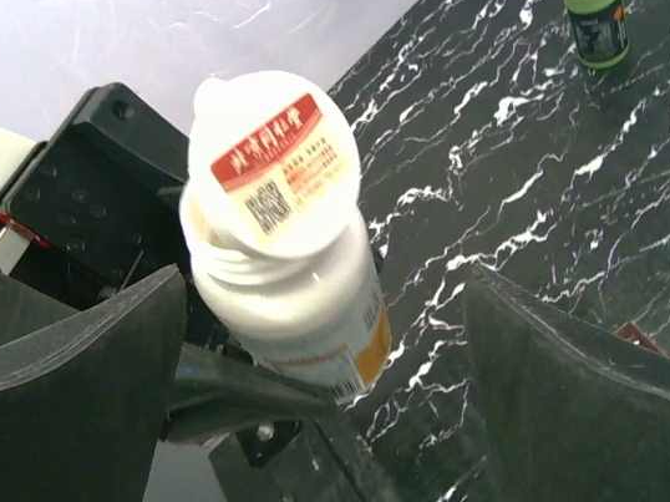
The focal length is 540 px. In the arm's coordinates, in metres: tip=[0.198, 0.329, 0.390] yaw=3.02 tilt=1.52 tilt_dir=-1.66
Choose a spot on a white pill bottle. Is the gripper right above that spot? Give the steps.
White pill bottle: at (287, 283)
Where the gripper would land: (322, 277)
Gap right in the picture ~ 0.001 m
Gap up in the picture ~ -0.010 m
Picture right, in the arm's axes = (cos(yaw), sin(yaw)) = (cos(3.02), sin(3.02)) = (-0.993, 0.121)
Picture up, in the arm's axes = (-sin(yaw), cos(yaw)) = (-0.121, -0.993)
Move = gap right * picture right + gap up * picture up = 0.001 * (-0.993, 0.121) + (-0.010) * (-0.121, -0.993) = (0.000, 0.010) m
Goal = tip + move = (0.198, 0.329) + (0.000, 0.010) = (0.198, 0.339) m
Length of the move = sqrt(0.000**2 + 0.010**2) = 0.010 m
Lined up (within 0.02 m)? 0.010 < 0.02, so yes
